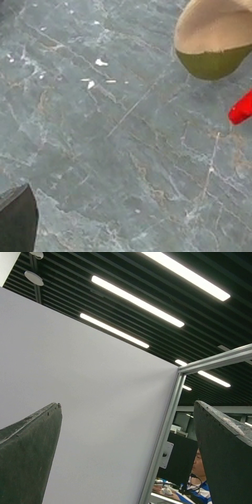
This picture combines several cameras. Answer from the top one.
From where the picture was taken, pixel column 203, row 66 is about 42 centimeters away.
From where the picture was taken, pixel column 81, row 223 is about 41 centimeters away.
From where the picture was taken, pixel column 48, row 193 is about 42 centimeters away.
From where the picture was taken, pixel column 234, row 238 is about 40 centimeters away.
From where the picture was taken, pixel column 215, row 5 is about 35 centimeters away.
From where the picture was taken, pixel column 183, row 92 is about 47 centimeters away.
